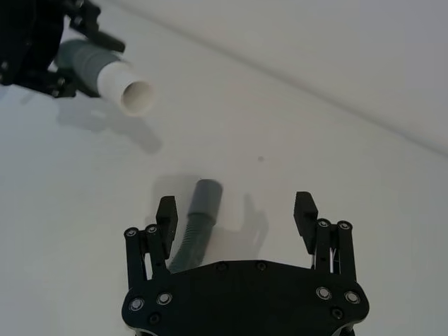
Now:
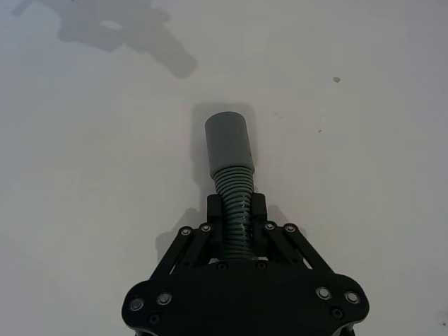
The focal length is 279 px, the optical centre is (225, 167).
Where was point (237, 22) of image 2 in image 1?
[192, 117]
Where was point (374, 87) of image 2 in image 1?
[283, 165]
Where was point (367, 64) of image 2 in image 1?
[279, 150]
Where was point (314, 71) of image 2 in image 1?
[244, 154]
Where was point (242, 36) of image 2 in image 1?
[195, 127]
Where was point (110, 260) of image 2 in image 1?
[91, 291]
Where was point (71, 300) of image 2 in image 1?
[56, 324]
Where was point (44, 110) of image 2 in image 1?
[41, 176]
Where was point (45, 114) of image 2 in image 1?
[42, 179]
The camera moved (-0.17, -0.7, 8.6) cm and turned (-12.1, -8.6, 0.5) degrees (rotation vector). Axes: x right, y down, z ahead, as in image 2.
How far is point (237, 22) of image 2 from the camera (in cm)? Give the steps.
In image 1: (192, 117)
Lens distortion: small
With the camera's turn undone = (192, 117) rotated by (12.1, 8.6, -0.5) degrees = (233, 53)
Parallax in y = 53 − 22 = 31 px
Pixels from centre = 53 − 167 = -114 px
Depth = (focal length × move down − pixels from centre × move ahead) / parallax = (279 × (-0.7) − (-114) × 8.6) / 31 = (-195.3 − (-980.4)) / 31 = 785.1 / 31 = 25.3 cm
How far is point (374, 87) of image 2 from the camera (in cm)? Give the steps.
In image 1: (283, 165)
Lens distortion: small
With the camera's turn undone = (283, 165) rotated by (12.1, 8.6, -0.5) degrees = (330, 103)
Parallax in x = 330 − 374 = -44 px
Pixels from centre = 330 − 225 = 105 px
Depth = (focal length × move right − pixels from centre × move ahead) / parallax = (279 × (-0.17) − 105 × 8.6) / (-44) = (-47.43 − 903) / (-44) = -950.43 / (-44) = 21.6 cm
